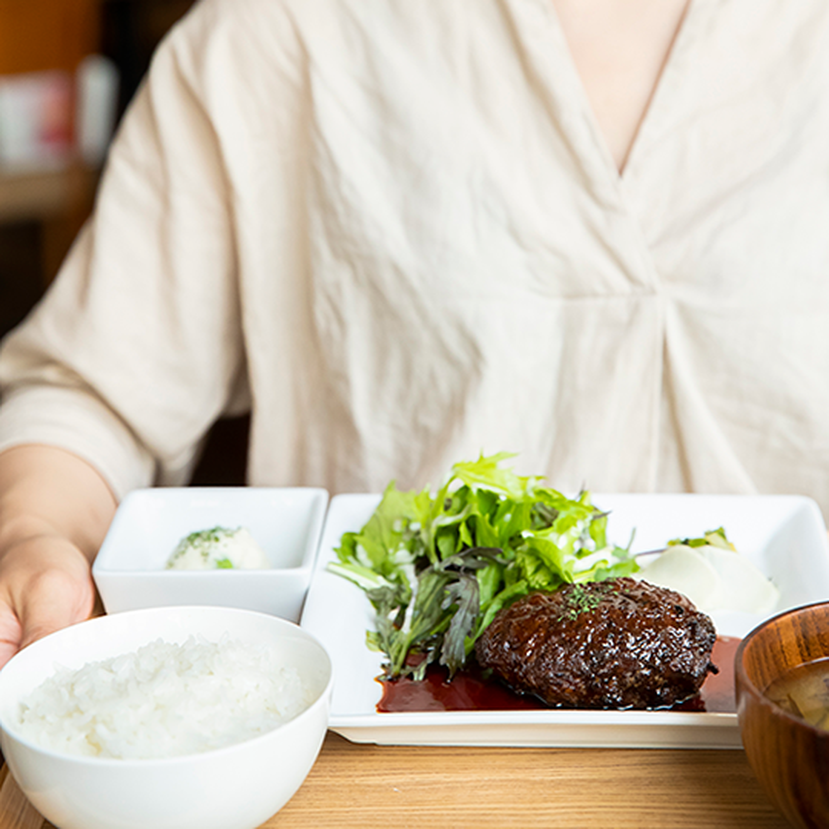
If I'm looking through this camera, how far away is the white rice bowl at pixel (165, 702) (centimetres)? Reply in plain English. In this image, the depth of the white rice bowl at pixel (165, 702) is roughly 51 centimetres.
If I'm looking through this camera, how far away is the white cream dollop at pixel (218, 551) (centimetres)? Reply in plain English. In this image, the depth of the white cream dollop at pixel (218, 551) is roughly 66 centimetres.
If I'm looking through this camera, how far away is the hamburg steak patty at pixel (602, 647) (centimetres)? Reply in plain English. In this image, the depth of the hamburg steak patty at pixel (602, 647) is roughly 58 centimetres.
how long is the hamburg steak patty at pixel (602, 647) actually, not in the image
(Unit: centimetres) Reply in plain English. From one end to the other, the hamburg steak patty at pixel (602, 647) is roughly 10 centimetres.
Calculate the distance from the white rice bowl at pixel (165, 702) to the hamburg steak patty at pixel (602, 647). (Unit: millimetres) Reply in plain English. The distance of the white rice bowl at pixel (165, 702) from the hamburg steak patty at pixel (602, 647) is about 177 millimetres.
